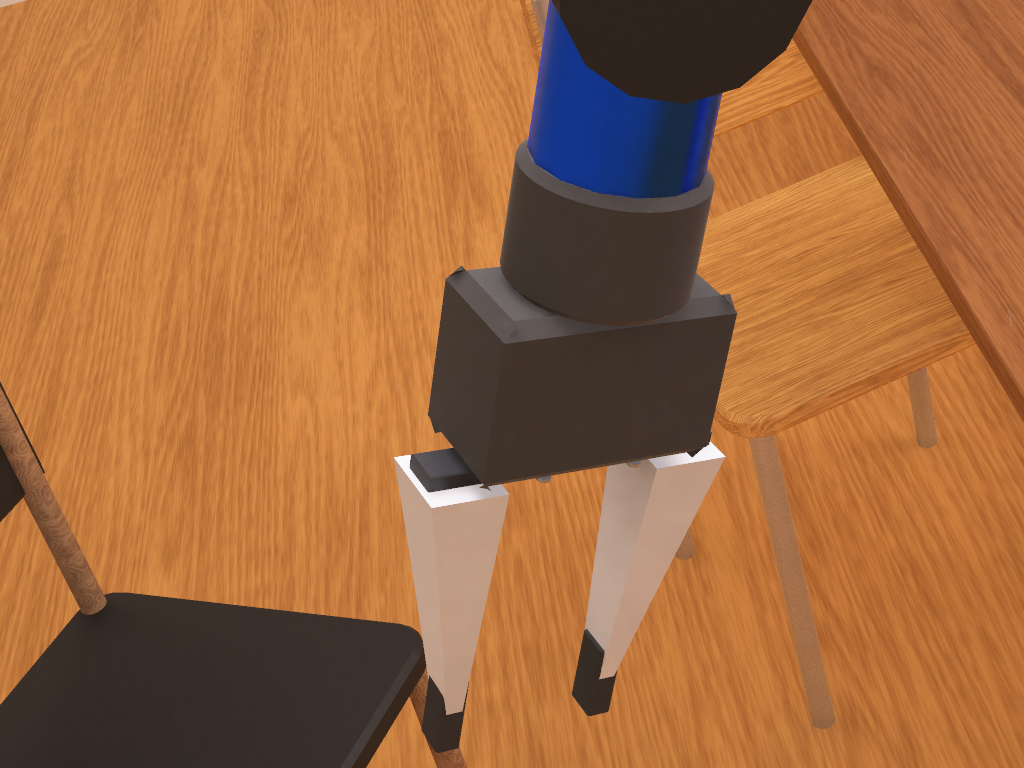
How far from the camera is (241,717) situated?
1.674 m

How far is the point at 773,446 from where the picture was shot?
188.4 cm

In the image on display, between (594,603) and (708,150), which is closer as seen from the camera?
(708,150)

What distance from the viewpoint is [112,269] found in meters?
3.601

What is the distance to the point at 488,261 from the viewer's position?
10.618 feet

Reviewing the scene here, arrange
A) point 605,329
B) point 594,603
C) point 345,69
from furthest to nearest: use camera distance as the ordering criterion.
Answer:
point 345,69
point 594,603
point 605,329

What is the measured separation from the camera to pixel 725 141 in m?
3.387

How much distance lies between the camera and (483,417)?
555 millimetres

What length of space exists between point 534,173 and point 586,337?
5.4cm

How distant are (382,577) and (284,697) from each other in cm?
87.3

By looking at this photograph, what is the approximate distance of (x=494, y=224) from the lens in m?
3.347

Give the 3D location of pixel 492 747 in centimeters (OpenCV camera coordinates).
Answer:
(-2.4, 45.0, 221.7)

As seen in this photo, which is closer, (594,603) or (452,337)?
(452,337)

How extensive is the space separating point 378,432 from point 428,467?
2.300m

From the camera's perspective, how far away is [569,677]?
7.500ft

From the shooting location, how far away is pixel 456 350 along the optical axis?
566 mm

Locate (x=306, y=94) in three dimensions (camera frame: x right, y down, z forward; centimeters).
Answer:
(-47.0, -66.3, 409.7)

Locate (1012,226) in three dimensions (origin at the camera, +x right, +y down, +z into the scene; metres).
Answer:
(0.403, -0.127, 1.442)

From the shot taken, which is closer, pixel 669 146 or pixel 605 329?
pixel 669 146

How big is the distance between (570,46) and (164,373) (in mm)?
2764

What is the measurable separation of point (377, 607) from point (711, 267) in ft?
2.376

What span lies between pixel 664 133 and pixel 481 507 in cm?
13.8

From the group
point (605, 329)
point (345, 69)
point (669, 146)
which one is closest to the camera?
point (669, 146)
